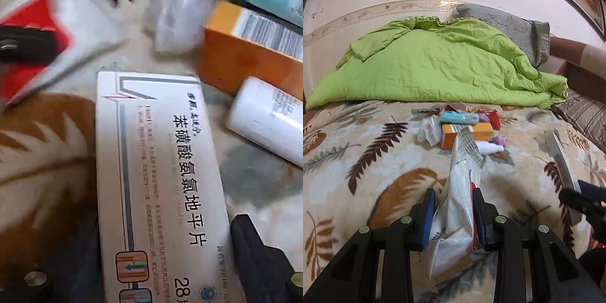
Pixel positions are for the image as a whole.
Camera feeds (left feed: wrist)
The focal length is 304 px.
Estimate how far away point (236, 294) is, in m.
0.10
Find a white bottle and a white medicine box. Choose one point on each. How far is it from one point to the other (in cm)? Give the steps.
White bottle: pixel (300, 137), depth ≈ 13.1 cm
White medicine box: pixel (162, 186), depth ≈ 11.7 cm
Gap in the image plane ≈ 6.7 cm
Depth gap = 13.1 − 11.7 = 1.4 cm
Total distance = √(gap in the image plane² + depth gap²) = √(6.7² + 1.4²) = 6.8 cm
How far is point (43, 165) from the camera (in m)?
0.14
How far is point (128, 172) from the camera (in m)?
0.12
